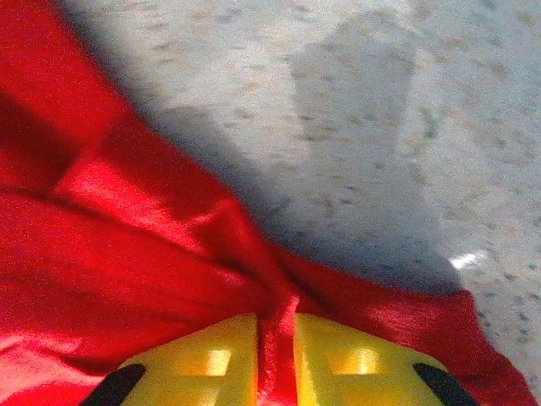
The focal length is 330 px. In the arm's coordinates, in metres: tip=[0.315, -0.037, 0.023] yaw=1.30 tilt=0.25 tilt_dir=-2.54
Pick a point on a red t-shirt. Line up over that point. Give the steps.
Red t-shirt: pixel (127, 254)
Going straight down, the gripper lands at: (276, 329)
Gap right in the image ≈ -0.040 m
Gap up in the image ≈ 0.023 m
Image right, in the arm's axes = (cos(yaw), sin(yaw)) = (cos(1.30), sin(1.30)) = (0.267, 0.964)
Image up, in the arm's axes = (-sin(yaw), cos(yaw)) = (-0.964, 0.267)
Move = gap right · image right + gap up · image up = -0.040 · (0.267, 0.964) + 0.023 · (-0.964, 0.267) = (-0.033, -0.032) m
New position = tip + move = (0.315, -0.037) + (-0.033, -0.032) = (0.282, -0.069) m
Length of the move = √((-0.033)² + (-0.032)²) = 0.046 m
Already lined up (within 0.02 m)? 0.046 ≥ 0.02, so no
